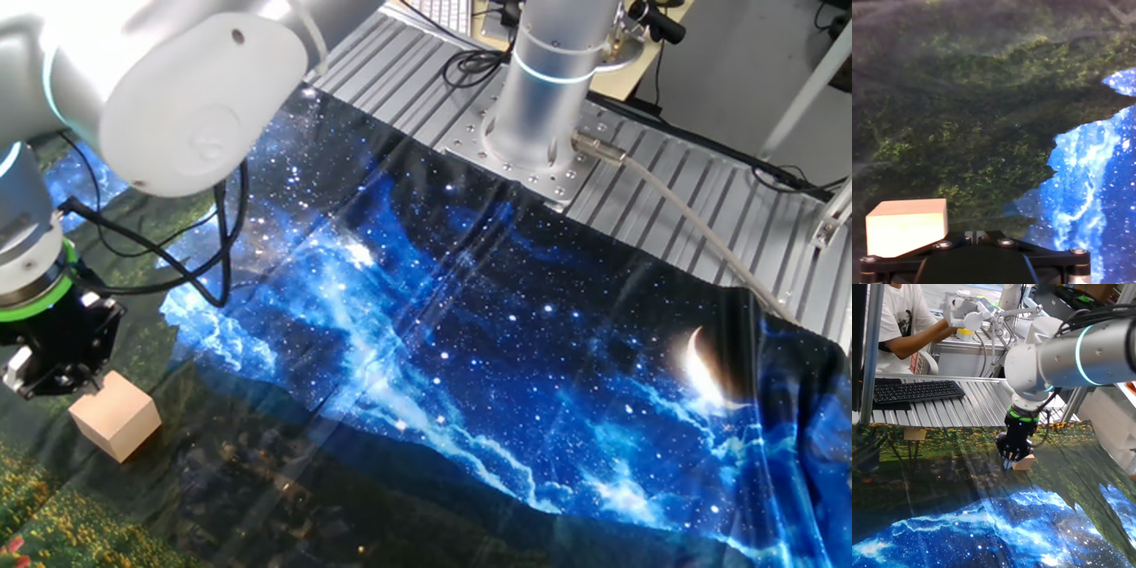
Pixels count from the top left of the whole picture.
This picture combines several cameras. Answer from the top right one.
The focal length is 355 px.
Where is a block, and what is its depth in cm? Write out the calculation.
Position in the image: (906, 226)
Edge pixels: (865, 230), (947, 226)
Span in the image = sqrt((947 - 865)**2 + (230 - 226)**2) = 82 px
Actual span ~ 6.4 cm
Distance from the camera = focal length * actual span / span in the image = 355 * 6.4 / 82 = 27.7 cm
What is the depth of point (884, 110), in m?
0.331
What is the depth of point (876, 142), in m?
0.332
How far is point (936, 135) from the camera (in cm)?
33.5
